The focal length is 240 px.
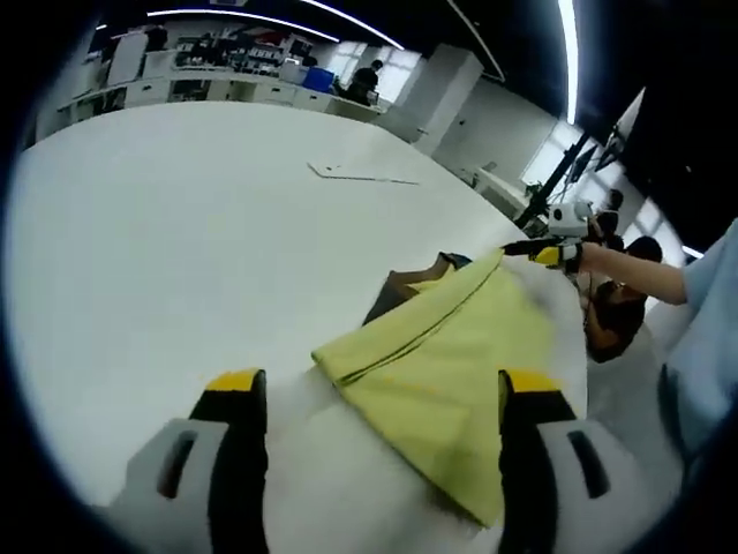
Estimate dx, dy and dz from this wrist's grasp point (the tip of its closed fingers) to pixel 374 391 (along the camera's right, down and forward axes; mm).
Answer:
(-1, 31, 29)

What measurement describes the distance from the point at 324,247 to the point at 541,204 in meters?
1.044

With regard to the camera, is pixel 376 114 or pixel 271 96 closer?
pixel 271 96

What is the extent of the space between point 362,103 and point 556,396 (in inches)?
119.42

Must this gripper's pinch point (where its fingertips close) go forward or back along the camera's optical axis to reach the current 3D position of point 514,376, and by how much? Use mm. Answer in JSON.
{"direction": "back", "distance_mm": 32}

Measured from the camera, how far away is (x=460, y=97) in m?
3.380

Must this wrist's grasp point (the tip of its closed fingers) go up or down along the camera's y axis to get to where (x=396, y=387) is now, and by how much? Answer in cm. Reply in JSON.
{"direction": "down", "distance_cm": 3.2}

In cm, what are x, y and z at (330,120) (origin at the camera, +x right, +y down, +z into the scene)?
(-17.5, -54.1, 73.5)

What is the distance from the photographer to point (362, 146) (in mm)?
603

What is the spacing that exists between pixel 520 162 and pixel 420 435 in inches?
195.66

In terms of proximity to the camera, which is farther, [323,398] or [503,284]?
[503,284]

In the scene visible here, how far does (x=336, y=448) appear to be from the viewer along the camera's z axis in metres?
0.119

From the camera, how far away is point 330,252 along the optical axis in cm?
24.6

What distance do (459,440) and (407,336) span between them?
3.83 inches

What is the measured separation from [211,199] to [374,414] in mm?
270

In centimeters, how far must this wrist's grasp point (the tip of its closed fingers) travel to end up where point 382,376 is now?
4.5

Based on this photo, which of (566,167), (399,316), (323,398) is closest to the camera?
(323,398)

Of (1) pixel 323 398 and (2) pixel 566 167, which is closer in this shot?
(1) pixel 323 398

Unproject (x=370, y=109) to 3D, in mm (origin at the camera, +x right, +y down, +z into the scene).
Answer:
(-102, -1924, 2403)

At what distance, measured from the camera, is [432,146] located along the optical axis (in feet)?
13.129

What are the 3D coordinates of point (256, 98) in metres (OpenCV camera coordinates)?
(-1.046, -1.481, 1.481)

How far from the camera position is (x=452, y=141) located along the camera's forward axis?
4.358m

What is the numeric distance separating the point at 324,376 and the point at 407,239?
22.7cm

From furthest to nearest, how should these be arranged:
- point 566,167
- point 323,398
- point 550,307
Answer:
point 566,167 > point 550,307 > point 323,398

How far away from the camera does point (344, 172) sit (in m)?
0.408

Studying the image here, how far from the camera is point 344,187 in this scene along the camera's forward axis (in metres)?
0.366

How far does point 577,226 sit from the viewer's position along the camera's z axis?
1.067 ft
